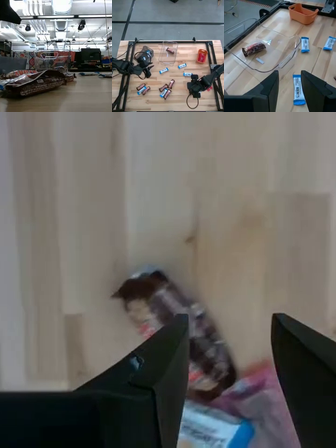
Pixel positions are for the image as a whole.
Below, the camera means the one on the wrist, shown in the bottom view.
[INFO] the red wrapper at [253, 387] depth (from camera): 8 inches
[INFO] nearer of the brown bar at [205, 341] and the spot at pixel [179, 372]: the spot at pixel [179, 372]
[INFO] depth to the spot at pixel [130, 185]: 8 inches
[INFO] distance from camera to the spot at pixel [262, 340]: 8 inches
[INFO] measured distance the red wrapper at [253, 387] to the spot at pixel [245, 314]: 2 inches
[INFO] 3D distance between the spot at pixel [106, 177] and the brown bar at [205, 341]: 5 inches
